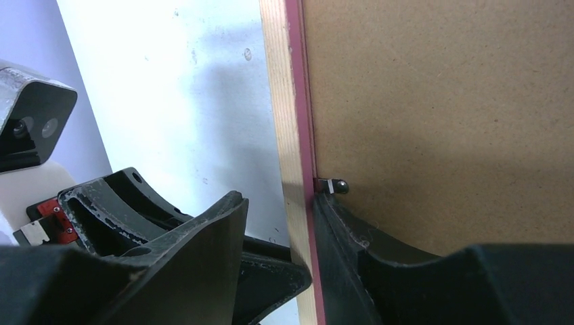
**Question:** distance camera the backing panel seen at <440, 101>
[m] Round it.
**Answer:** About 0.10 meters.

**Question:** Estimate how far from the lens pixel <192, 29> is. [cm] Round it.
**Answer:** 20 centimeters.

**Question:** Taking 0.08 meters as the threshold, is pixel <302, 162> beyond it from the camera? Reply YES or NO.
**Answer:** YES

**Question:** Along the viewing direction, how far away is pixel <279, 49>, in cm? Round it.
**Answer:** 13 centimeters or so.

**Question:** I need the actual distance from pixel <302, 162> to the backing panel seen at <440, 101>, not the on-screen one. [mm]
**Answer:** About 64 millimeters.

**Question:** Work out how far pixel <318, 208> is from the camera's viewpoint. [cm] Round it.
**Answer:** 13 centimeters or so.

